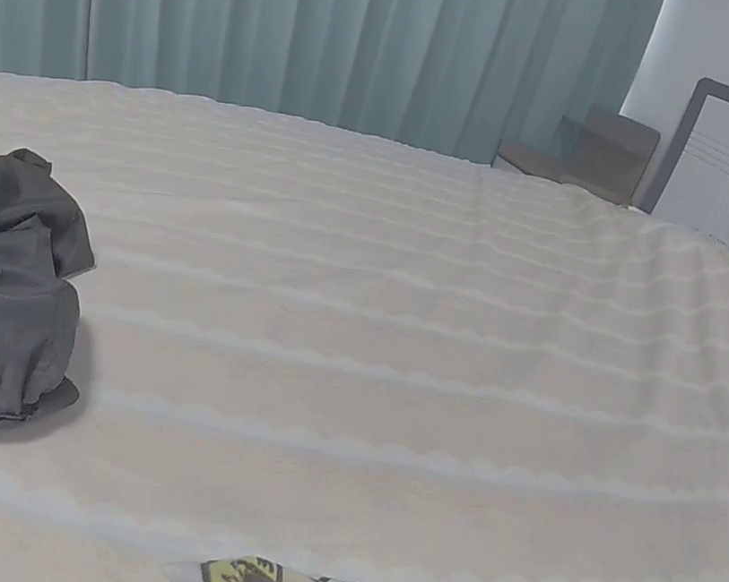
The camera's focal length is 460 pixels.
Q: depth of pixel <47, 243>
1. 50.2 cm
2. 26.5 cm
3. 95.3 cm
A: 2
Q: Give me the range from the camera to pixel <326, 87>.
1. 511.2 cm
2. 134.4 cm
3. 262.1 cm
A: 2
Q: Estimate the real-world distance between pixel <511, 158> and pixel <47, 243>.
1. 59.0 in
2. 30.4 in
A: 1
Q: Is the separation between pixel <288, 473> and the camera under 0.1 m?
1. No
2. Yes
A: 1
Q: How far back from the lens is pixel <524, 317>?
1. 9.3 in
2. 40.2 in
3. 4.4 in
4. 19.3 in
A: 4
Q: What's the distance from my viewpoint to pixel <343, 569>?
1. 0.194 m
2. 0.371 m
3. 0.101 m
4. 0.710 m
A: 1
